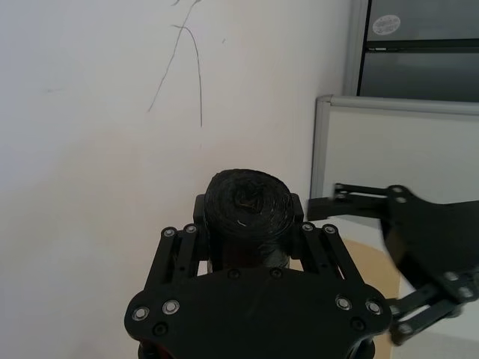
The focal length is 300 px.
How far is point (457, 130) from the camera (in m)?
0.589
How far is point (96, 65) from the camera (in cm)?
21.1
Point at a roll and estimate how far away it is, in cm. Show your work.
Location: (250, 202)
Endpoints: (205, 221), (294, 216)
Size in the image = √((294 - 205)² + (221 - 216)²) = 89 px
Real size ≈ 4.7 cm
Distance from the camera = focal length · real size / size in the image = 300 · 4.7 / 89 = 15.8 cm
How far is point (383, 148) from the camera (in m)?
0.662
